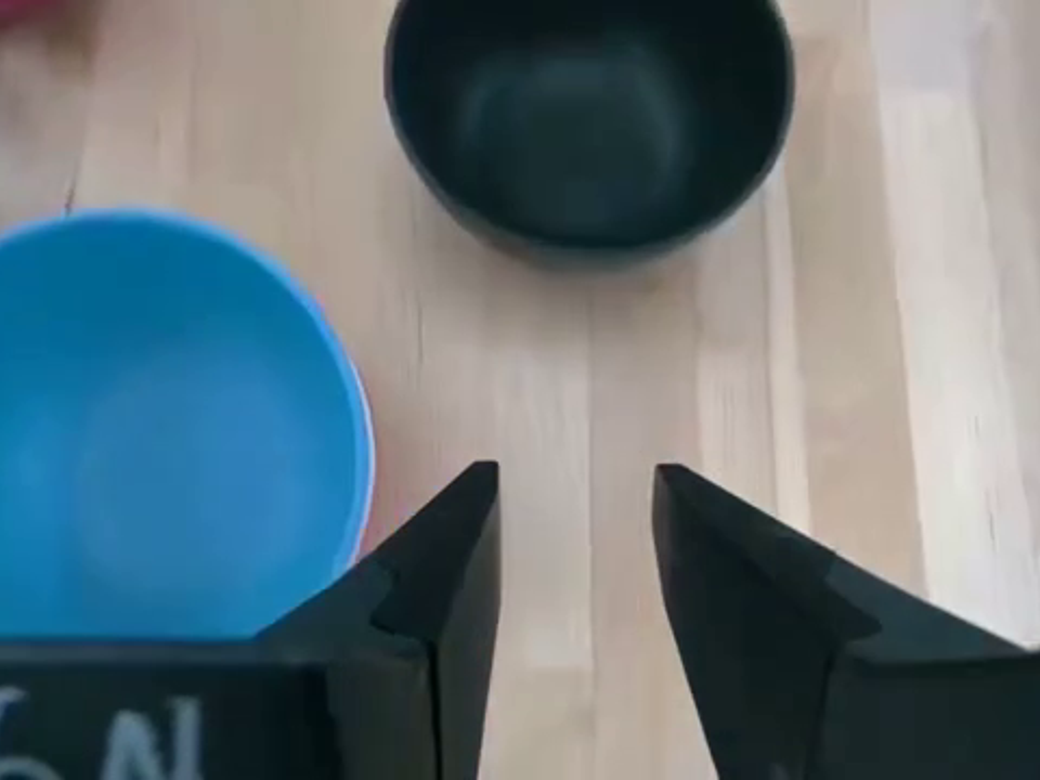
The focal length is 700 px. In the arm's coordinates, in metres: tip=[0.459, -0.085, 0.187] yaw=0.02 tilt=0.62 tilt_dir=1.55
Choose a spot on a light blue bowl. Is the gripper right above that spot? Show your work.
Light blue bowl: pixel (100, 456)
Spot straight below the gripper: (509, 545)
Error right in the image ≈ -0.159 m
Error up in the image ≈ 0.030 m
Image right, in the arm's axes = (cos(yaw), sin(yaw)) = (cos(0.02), sin(0.02)) = (1.000, 0.020)
Image up, in the arm's axes = (-sin(yaw), cos(yaw)) = (-0.020, 1.000)
Move = error right · image right + error up · image up = -0.159 · (1.000, 0.020) + 0.030 · (-0.020, 1.000) = (-0.160, 0.027) m
New position = tip + move = (0.459, -0.085) + (-0.160, 0.027) = (0.299, -0.058) m
Length of the move = √((-0.160)² + 0.027²) = 0.162 m
Lined up (within 0.02 m)? 0.162 ≥ 0.02, so no
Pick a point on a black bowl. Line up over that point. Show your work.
Black bowl: pixel (592, 111)
Spot straight below the gripper: (509, 545)
Error right in the image ≈ 0.037 m
Error up in the image ≈ 0.192 m
Image right, in the arm's axes = (cos(yaw), sin(yaw)) = (cos(0.02), sin(0.02)) = (1.000, 0.020)
Image up, in the arm's axes = (-sin(yaw), cos(yaw)) = (-0.020, 1.000)
Move = error right · image right + error up · image up = 0.037 · (1.000, 0.020) + 0.192 · (-0.020, 1.000) = (0.033, 0.193) m
New position = tip + move = (0.459, -0.085) + (0.033, 0.193) = (0.492, 0.108) m
Length of the move = √(0.033² + 0.193²) = 0.196 m
Already lined up (within 0.02 m)? 0.196 ≥ 0.02, so no
